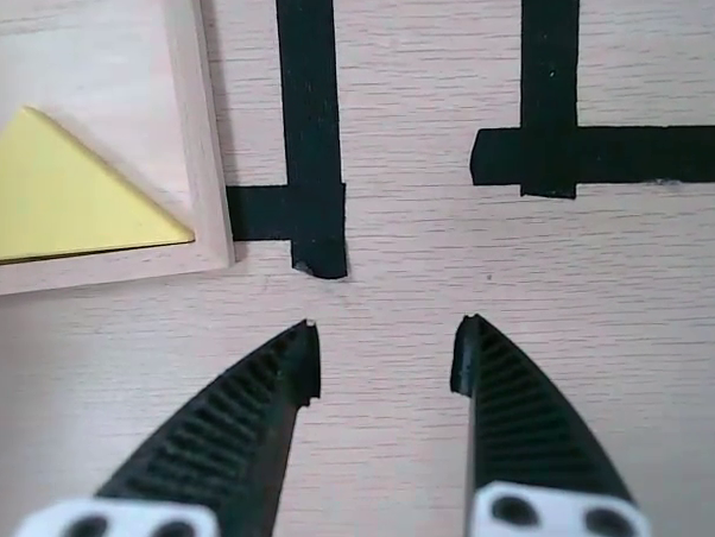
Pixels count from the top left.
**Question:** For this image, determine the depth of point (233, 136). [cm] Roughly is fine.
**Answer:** 18 cm

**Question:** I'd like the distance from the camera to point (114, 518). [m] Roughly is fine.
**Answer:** 0.07 m

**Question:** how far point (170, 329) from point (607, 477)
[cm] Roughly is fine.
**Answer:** 15 cm

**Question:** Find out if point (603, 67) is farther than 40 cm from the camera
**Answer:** Nope

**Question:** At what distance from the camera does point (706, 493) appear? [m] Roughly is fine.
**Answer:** 0.20 m

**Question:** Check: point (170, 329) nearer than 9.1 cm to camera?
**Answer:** Nope

